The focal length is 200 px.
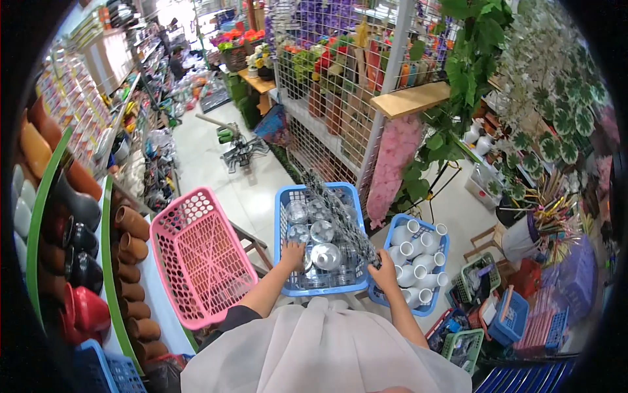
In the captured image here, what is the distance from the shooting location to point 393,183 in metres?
0.770

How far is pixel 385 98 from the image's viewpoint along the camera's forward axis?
19.55 inches

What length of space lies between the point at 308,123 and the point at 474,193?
6.107 ft

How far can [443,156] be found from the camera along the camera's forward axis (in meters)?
0.697

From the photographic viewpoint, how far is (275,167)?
6.052ft

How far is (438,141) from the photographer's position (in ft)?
1.816

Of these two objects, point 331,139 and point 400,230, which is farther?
point 331,139

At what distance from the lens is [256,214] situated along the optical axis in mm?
1643

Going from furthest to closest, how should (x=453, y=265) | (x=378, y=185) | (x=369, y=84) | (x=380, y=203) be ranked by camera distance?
1. (x=453, y=265)
2. (x=380, y=203)
3. (x=378, y=185)
4. (x=369, y=84)

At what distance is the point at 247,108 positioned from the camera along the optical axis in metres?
1.895

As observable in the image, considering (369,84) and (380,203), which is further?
(380,203)

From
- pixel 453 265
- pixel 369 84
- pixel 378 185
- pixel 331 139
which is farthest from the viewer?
pixel 453 265

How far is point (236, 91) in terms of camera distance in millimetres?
2217

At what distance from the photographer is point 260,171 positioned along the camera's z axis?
182.4 cm

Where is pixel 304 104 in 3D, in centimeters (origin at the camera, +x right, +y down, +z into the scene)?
(-8.2, -51.8, 106.4)

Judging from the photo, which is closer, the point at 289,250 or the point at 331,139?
the point at 289,250

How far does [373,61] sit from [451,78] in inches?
10.04

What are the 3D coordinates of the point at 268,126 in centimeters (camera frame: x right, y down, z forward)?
(-34.3, -46.5, 128.5)

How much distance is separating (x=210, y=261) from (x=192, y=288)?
13.6 centimetres

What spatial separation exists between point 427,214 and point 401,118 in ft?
3.879

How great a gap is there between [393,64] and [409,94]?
0.406ft

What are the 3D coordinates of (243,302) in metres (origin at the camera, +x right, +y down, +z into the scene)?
(-0.159, 0.227, 0.356)

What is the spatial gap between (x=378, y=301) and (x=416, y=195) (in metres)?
0.582
